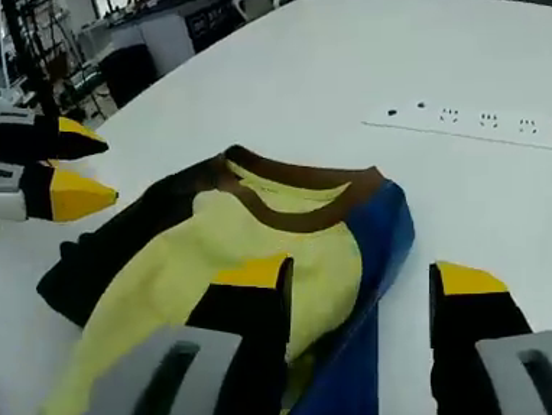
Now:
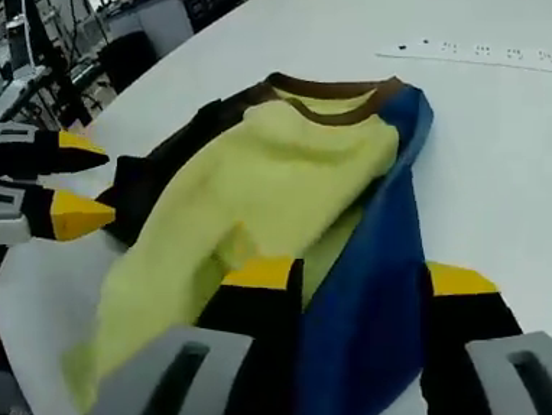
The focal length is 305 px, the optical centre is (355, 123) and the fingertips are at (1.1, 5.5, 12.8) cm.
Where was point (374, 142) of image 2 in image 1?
[334, 267]
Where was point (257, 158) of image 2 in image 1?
[199, 265]
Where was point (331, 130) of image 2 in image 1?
[288, 239]
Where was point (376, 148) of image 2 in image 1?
[334, 276]
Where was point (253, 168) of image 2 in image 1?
[193, 278]
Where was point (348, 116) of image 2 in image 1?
[312, 218]
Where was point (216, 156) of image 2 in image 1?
[157, 260]
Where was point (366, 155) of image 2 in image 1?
[326, 281]
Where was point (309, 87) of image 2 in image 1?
[273, 168]
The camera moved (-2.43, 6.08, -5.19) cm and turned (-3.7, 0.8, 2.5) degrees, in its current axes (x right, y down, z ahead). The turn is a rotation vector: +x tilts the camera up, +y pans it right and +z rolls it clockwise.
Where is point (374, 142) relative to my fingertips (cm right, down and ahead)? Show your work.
In image 1: (334, 267)
Lens distortion: too large to triangulate
Depth by eye ~ 22.9 cm
Right of the camera = (x - centre x) * depth / focal length = (374 - 355) * 22.9 / 305 = 1.4 cm
Down from the camera = (y - centre y) * depth / focal length = (142 - 123) * 22.9 / 305 = 1.4 cm
Offset = (right, down, depth) - fingertips = (1.4, 1.4, 22.9) - (1.1, 5.5, 12.8) = (0.3, -4.1, 10.1) cm
Would the fingertips close on that exact spot? no
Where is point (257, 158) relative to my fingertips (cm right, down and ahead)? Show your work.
In image 1: (199, 265)
Lens distortion: too large to triangulate
Depth by eye ~ 22.7 cm
Right of the camera ~ -7.5 cm
Down from the camera ~ 2.7 cm
Offset = (right, down, depth) - fingertips = (-7.5, 2.7, 22.7) - (1.1, 5.5, 12.8) = (-8.6, -2.8, 9.9) cm
Would the fingertips close on that exact spot? no
